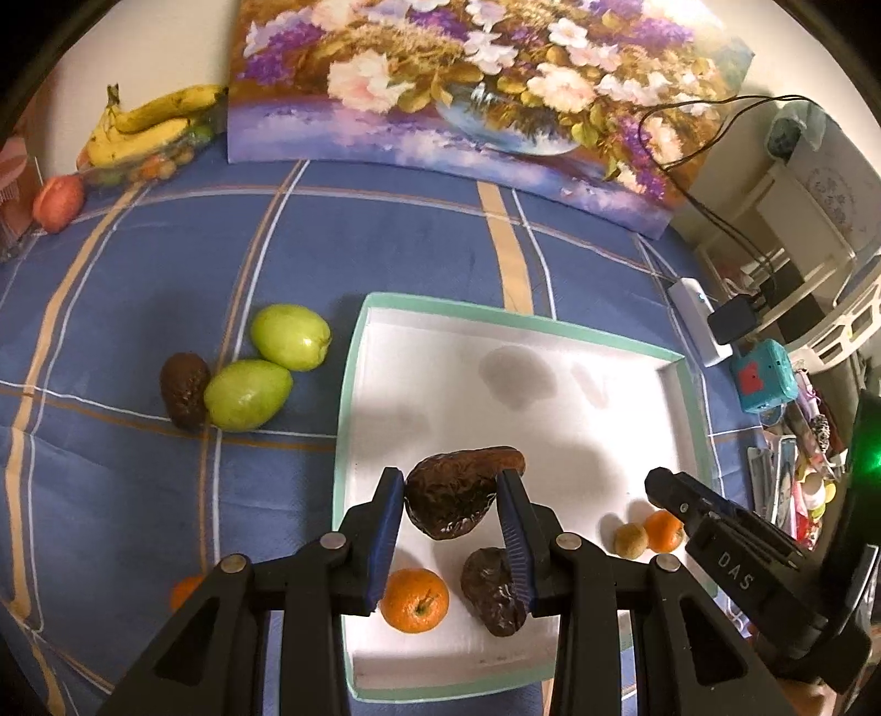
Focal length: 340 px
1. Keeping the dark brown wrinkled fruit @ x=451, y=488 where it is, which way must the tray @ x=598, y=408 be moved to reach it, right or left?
left
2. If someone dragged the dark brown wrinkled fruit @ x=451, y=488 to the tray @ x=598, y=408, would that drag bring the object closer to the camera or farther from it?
farther
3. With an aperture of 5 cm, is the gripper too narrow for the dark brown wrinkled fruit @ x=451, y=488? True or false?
false
